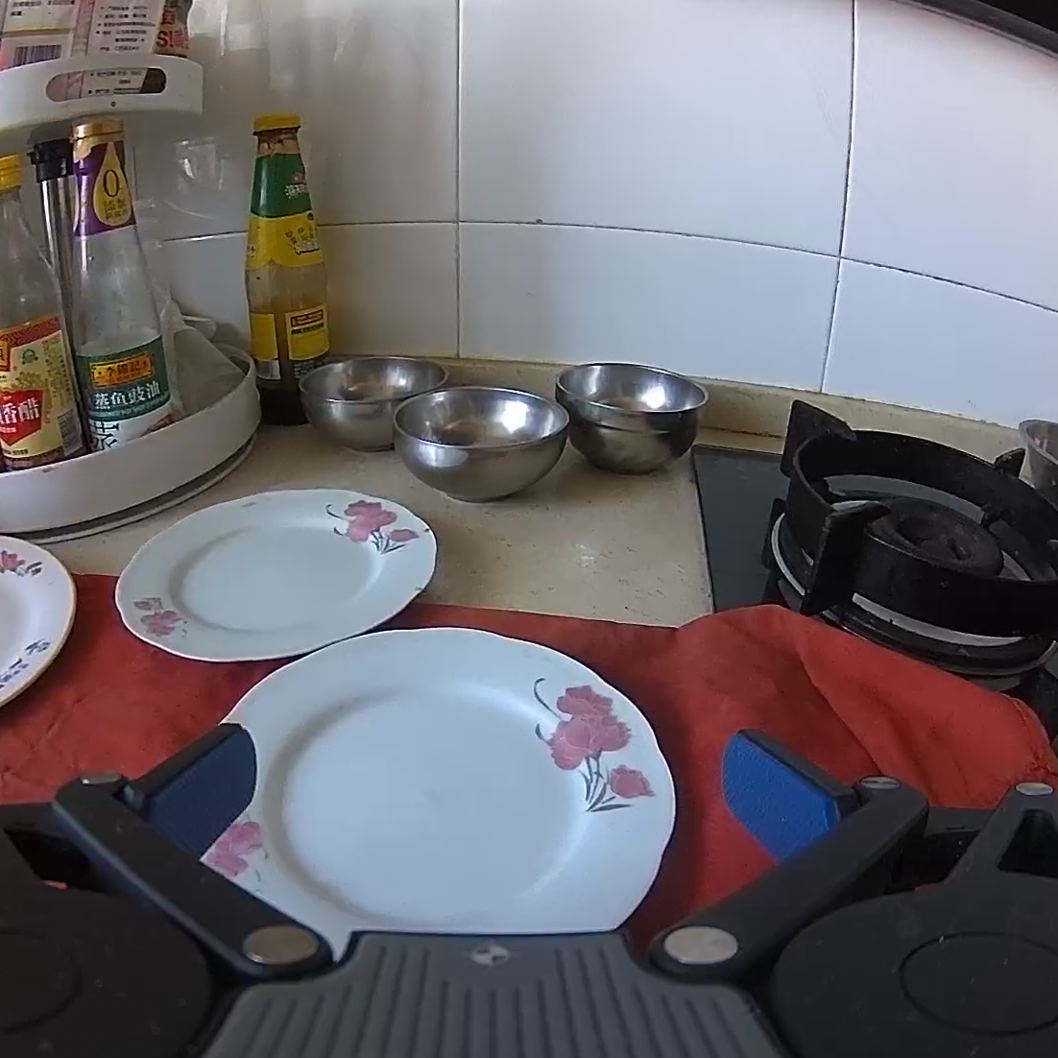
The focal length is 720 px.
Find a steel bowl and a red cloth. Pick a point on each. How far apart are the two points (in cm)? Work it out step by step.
Steel bowl: at (635, 418), depth ≈ 46.4 cm
Red cloth: at (117, 704), depth ≈ 29.8 cm
Gap across the image ≈ 31.5 cm
Depth gap = 46.4 - 29.8 = 16.6 cm
Total distance = √(gap across the image² + depth gap²) = √(31.5² + 16.6²) = 35.6 cm
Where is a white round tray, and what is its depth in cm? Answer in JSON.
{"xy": [63, 495], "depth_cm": 41.3}
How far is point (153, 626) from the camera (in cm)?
32.6
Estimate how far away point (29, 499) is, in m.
0.403
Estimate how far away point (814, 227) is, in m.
0.504
